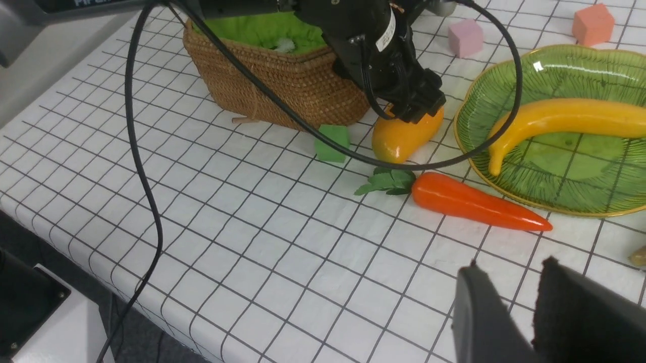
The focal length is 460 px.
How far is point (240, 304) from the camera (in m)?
0.502
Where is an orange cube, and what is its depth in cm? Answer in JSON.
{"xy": [593, 23], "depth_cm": 59.1}
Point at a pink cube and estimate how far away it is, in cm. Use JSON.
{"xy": [465, 38], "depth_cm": 64.4}
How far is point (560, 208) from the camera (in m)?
0.476
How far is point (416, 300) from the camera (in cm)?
46.2
